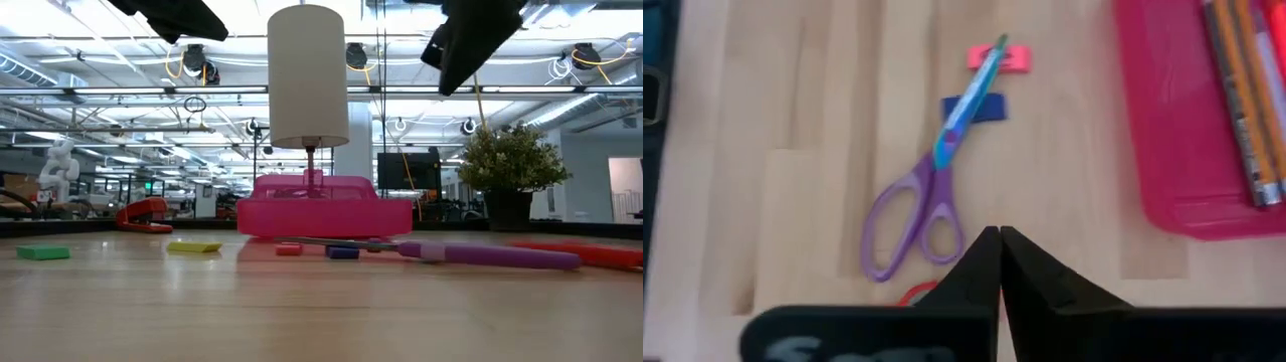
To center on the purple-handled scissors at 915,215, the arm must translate left.
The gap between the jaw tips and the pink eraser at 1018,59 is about 7.4 inches.
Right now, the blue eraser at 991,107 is 6.4 inches from the gripper tips.
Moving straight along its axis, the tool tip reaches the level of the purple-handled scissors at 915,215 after 5.1 inches.
